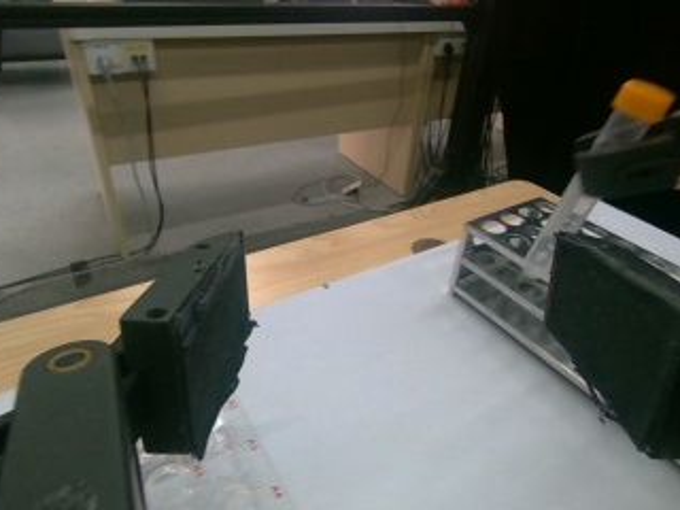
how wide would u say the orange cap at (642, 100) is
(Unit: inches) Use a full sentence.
Measured across, the orange cap at (642, 100) comes to 0.8 inches.
